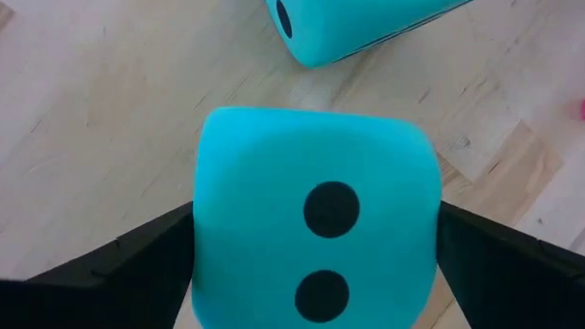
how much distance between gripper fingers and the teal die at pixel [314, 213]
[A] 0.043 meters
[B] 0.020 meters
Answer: B
